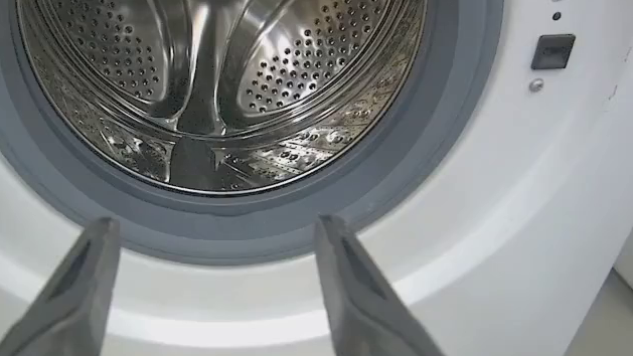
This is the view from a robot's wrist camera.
point (97, 162) depth (from camera): 410mm.
farther item, point (571, 261) vs point (425, 133): Point (571, 261).
distance between point (97, 162) and point (268, 282): 184mm.
